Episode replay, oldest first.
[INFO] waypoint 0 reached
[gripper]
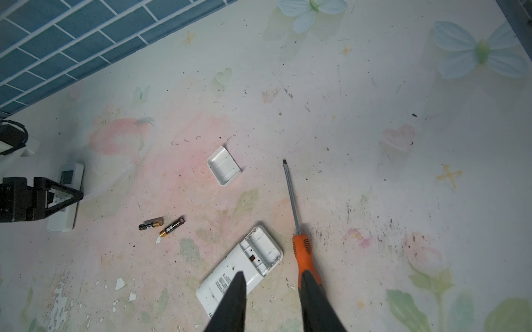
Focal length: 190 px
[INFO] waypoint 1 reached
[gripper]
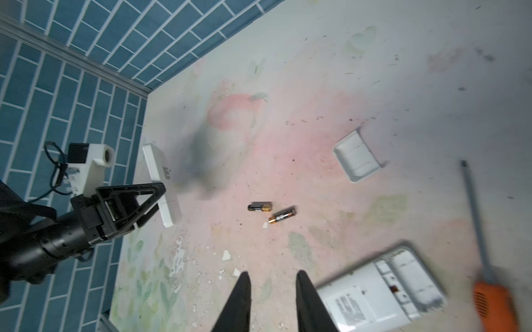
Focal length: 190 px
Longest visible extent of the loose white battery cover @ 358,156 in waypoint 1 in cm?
Roughly 5 cm.
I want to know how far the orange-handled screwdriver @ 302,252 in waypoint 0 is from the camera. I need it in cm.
I'd say 23 cm.
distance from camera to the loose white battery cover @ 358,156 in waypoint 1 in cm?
Estimated at 24 cm.
